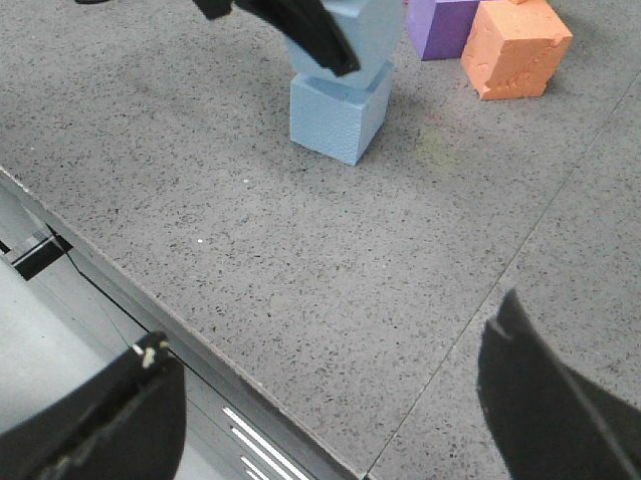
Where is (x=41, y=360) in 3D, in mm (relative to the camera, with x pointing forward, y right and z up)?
(1111, -619, -266)

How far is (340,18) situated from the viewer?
11.78 inches

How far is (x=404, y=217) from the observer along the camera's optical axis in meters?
0.370

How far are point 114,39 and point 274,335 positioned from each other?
0.346 m

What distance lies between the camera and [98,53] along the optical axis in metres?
0.460

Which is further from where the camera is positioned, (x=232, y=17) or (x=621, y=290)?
(x=232, y=17)

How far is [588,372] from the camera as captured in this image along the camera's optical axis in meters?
0.309

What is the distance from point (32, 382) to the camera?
3.552ft

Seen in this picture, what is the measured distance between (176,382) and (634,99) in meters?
0.508

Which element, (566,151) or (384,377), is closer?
(384,377)

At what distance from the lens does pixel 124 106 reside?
0.422 meters

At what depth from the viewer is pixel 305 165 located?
395 millimetres

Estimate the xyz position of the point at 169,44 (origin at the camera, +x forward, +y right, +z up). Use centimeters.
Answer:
(47.4, -14.5, 18.8)

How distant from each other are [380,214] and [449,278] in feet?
0.228

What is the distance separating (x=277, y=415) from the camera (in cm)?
29.3

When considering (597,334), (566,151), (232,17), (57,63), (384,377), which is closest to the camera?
(384,377)

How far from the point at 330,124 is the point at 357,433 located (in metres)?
0.217

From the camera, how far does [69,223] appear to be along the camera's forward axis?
13.82 inches

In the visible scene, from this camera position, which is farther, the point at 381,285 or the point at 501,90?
the point at 501,90

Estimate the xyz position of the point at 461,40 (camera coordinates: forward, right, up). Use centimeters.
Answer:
(46.8, 13.4, 18.9)

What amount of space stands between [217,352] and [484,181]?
24.3cm

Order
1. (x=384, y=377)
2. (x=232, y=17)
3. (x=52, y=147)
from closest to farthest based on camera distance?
(x=384, y=377) < (x=52, y=147) < (x=232, y=17)

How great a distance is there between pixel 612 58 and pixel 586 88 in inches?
2.62
